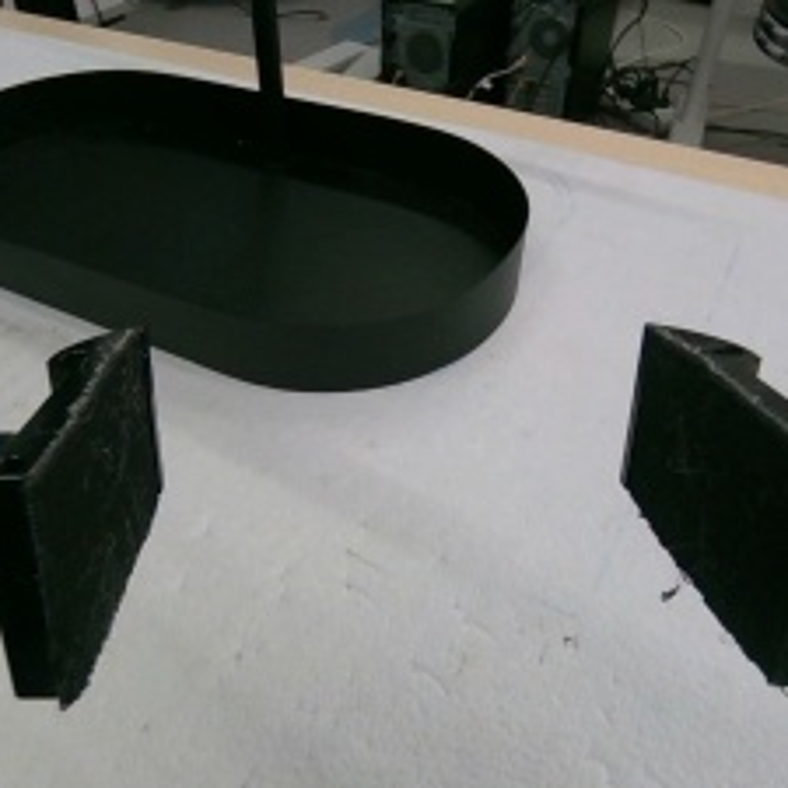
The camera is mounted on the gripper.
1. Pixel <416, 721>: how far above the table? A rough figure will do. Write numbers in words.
Zero centimetres.
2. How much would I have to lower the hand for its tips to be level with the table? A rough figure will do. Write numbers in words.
Ten centimetres.
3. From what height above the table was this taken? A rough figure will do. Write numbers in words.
Eighteen centimetres.
